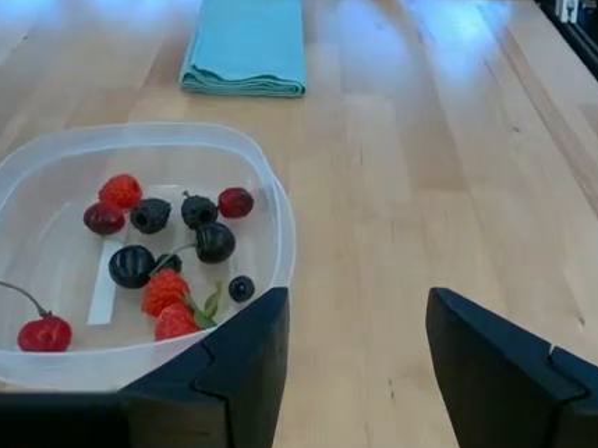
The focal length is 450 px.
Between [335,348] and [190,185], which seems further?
[190,185]

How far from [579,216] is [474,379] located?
0.32m

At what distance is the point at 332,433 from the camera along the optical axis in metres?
0.22

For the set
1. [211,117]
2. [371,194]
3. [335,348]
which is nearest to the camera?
[335,348]

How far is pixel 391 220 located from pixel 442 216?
0.130 ft

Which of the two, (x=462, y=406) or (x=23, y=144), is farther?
(x=23, y=144)

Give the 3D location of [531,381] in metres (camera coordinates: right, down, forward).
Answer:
(0.033, 0.023, 0.063)

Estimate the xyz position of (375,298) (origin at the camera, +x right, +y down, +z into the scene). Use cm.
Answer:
(4.7, 4.6, 27.6)

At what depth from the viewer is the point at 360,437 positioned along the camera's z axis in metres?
0.22

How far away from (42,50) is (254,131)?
0.805ft

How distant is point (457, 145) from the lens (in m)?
0.39

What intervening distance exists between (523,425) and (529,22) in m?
0.64

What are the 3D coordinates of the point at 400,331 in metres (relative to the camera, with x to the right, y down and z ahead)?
(0.059, 0.063, 0.260)

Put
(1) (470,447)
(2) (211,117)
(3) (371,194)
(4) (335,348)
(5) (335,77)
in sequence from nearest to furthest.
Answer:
(1) (470,447), (4) (335,348), (3) (371,194), (2) (211,117), (5) (335,77)

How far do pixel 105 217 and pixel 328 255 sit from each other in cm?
14.5

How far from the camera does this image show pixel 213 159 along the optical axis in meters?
0.31

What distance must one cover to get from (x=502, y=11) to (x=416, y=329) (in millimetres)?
515

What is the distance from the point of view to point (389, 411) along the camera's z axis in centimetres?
22.8

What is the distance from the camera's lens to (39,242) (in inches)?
11.37

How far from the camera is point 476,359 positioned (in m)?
0.08

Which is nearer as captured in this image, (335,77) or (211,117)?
(211,117)

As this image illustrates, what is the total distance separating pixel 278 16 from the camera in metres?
0.50

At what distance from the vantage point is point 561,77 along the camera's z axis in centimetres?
48.2
